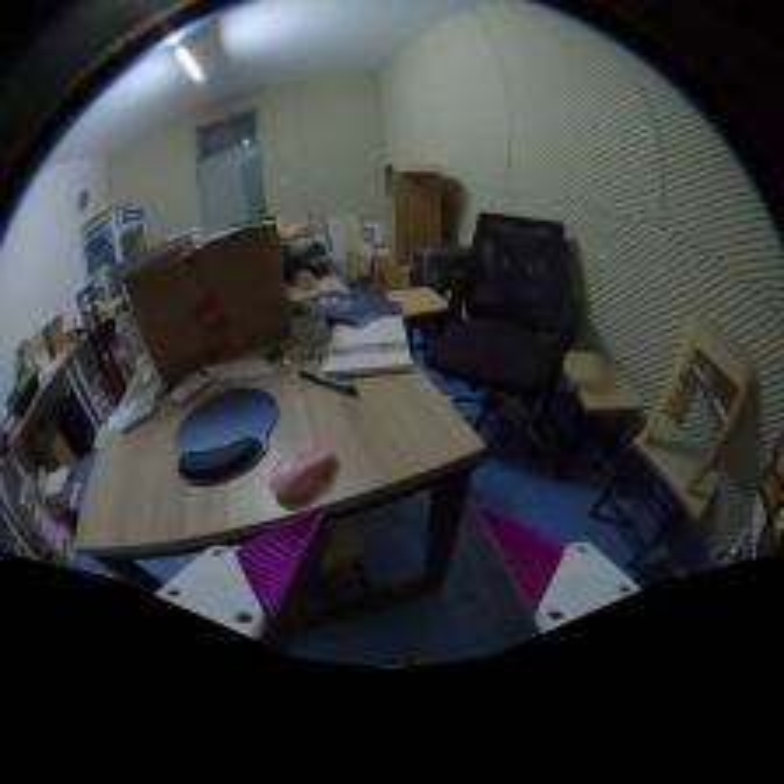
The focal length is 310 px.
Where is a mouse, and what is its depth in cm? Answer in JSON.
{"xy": [309, 474], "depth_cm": 39.0}
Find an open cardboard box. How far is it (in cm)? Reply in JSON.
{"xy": [204, 299], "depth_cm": 62.5}
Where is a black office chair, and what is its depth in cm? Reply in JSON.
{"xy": [512, 295], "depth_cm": 134.6}
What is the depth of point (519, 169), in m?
1.28
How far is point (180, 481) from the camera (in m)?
0.41
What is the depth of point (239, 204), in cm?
294.5
